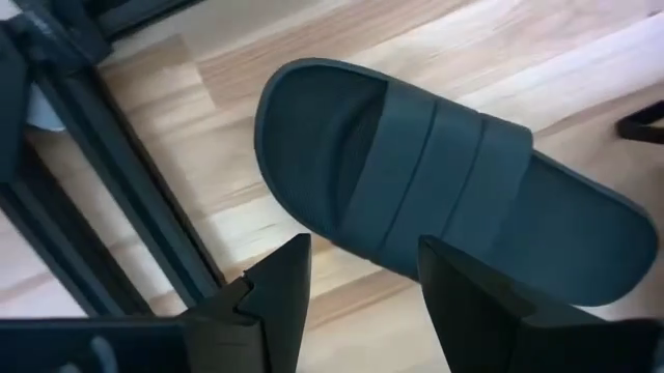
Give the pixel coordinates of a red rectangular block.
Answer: The camera can't see the red rectangular block from here.
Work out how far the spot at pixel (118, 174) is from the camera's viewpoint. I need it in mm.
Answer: 193 mm
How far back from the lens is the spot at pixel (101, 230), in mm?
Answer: 205 mm
